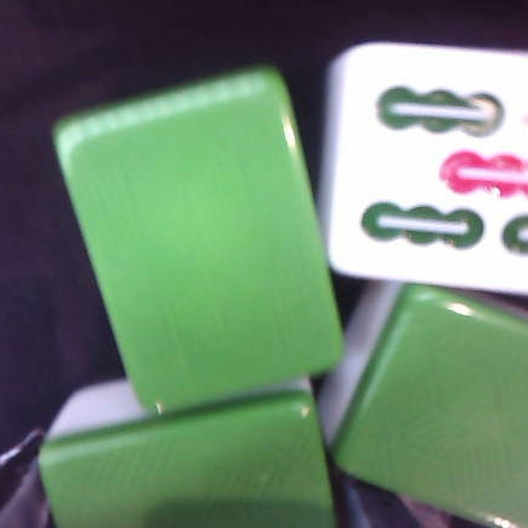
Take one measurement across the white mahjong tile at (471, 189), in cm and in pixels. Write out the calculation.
True span ≈ 3.3 cm
Endpoints: (465, 286), (482, 51)
Span in the image = √((482 - 465)² + (286 - 51)²) = 236 px
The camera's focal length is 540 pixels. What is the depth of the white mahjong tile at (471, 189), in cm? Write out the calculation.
Distance = focal length × true span / span in the image = 540 × 3.3 / 236 = 7.6 cm
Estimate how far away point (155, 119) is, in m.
0.074
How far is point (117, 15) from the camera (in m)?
0.092
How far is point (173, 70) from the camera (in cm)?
9.4
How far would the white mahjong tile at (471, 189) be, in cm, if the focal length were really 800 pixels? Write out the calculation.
Distance = focal length × true span / span in the image = 800 × 3.3 / 236 = 11.2 cm
